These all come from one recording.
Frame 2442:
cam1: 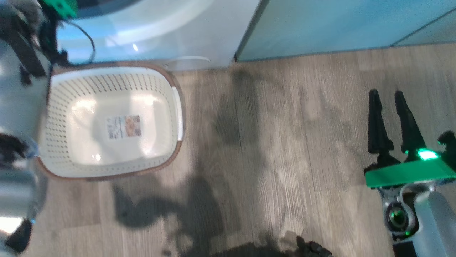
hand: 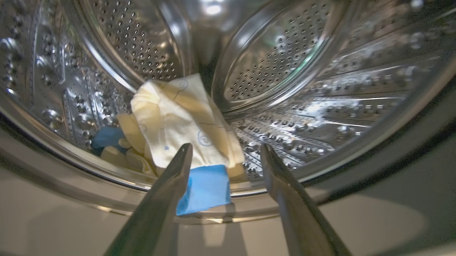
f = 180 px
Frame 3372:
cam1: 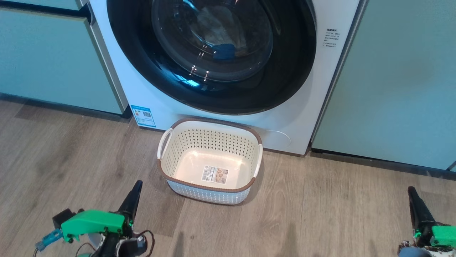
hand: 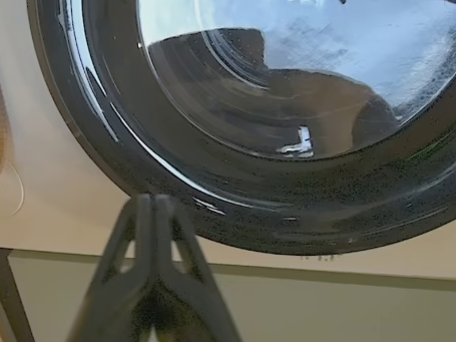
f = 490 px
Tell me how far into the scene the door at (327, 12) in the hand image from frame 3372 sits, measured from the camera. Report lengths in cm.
approximately 45.0 cm
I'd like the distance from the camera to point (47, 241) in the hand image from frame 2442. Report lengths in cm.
approximately 11.5 cm
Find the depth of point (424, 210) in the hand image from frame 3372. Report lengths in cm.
approximately 47.6 cm
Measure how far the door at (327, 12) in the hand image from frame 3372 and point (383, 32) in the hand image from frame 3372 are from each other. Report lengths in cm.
approximately 5.1 cm
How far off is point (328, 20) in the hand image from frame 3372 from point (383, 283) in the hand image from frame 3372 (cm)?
approximately 29.1 cm
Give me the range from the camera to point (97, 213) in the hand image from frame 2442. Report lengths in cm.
approximately 15.2 cm
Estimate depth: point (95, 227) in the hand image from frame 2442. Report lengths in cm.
approximately 14.3 cm
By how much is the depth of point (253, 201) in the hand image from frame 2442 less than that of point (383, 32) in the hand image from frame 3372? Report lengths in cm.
27.3 cm
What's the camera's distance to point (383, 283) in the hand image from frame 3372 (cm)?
approximately 56.6 cm
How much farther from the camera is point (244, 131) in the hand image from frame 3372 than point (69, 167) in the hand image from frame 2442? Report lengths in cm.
33.6 cm
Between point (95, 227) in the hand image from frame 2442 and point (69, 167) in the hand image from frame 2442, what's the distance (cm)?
approximately 6.5 cm
